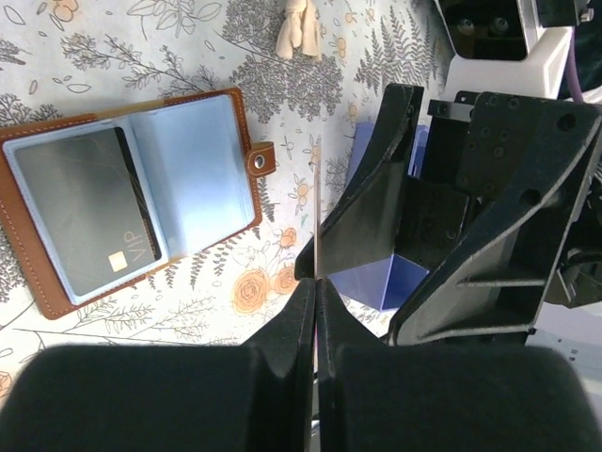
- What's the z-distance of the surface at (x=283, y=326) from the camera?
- Along the camera's viewing axis, the surface at (x=283, y=326) is 0.10 meters out.
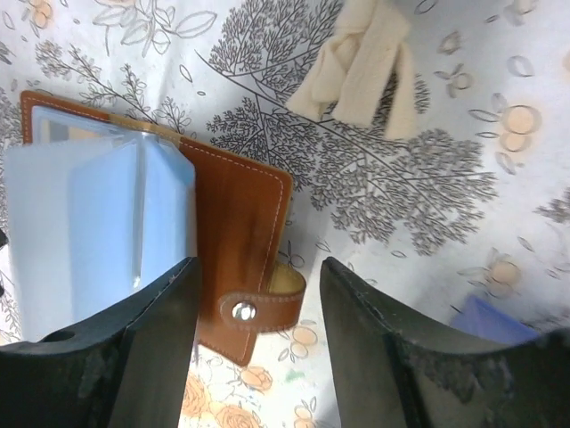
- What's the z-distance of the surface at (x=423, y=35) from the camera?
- Along the camera's viewing axis, the surface at (x=423, y=35) is 0.14 meters out.
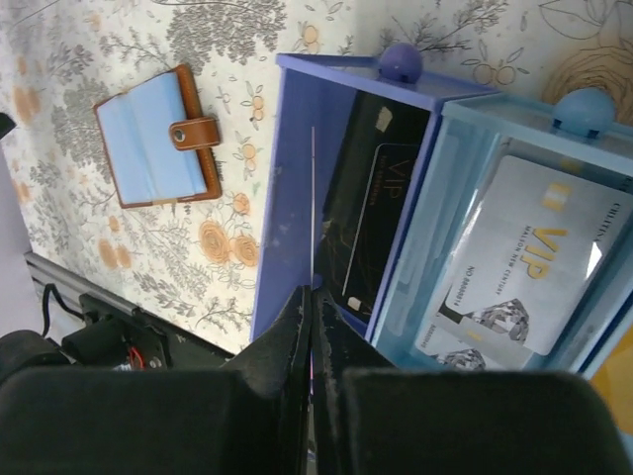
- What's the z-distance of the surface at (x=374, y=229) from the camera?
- Along the camera's viewing axis, the surface at (x=374, y=229) is 0.23 meters out.
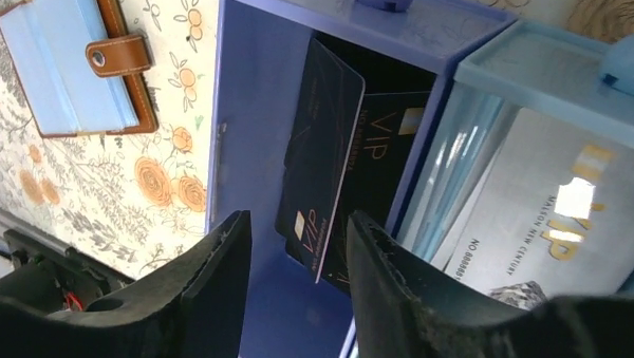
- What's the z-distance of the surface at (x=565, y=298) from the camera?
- Along the camera's viewing axis, the surface at (x=565, y=298) is 0.03 meters out.
